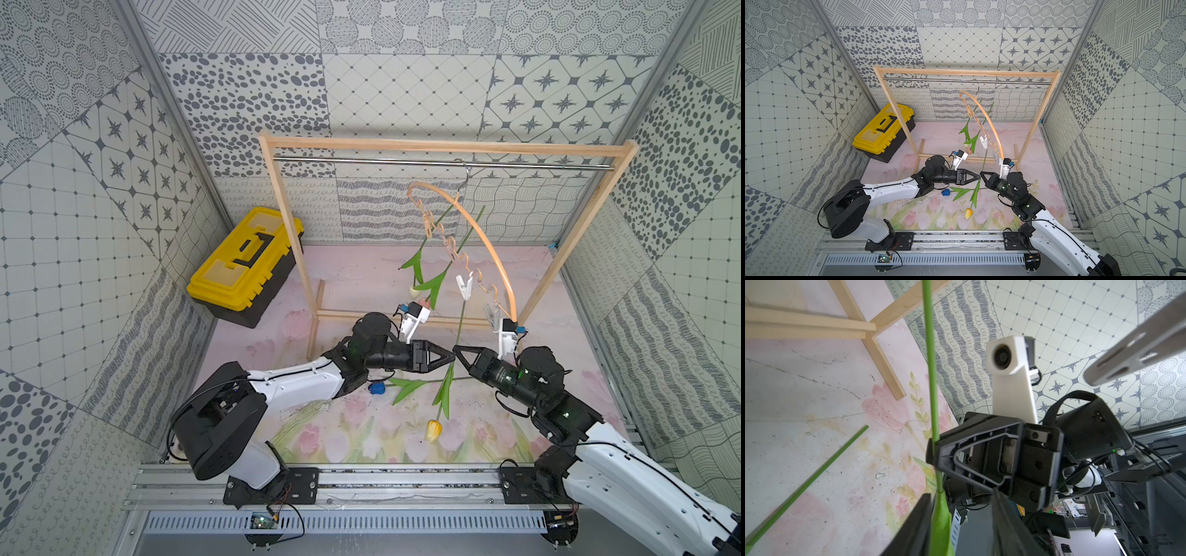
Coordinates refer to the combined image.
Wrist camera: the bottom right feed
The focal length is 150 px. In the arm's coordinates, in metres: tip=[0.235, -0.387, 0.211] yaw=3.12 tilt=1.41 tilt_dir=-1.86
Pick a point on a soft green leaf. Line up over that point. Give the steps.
Soft green leaf: pixel (940, 524)
Where the gripper would land: (808, 536)
Error right in the picture ≈ 0.006 m
Error up in the picture ≈ -0.008 m (measured in the arm's xy plane; from this camera angle, the point appears above the landing spot)
Picture right, in the arm's axes = (cos(yaw), sin(yaw)) = (cos(3.12), sin(3.12)) = (-1.000, 0.022)
Picture up, in the arm's axes = (-sin(yaw), cos(yaw)) = (-0.022, -1.000)
Move = error right × picture right + error up × picture up = 0.006 × (-1.000, 0.022) + (-0.008) × (-0.022, -1.000) = (-0.006, 0.008) m
Target = tip + move = (0.235, -0.387) + (-0.006, 0.008) = (0.229, -0.379) m
Length of the move = √((-0.006)² + 0.008²) = 0.010 m
Lined up to begin with (within 0.02 m)? 0.010 < 0.02, so yes
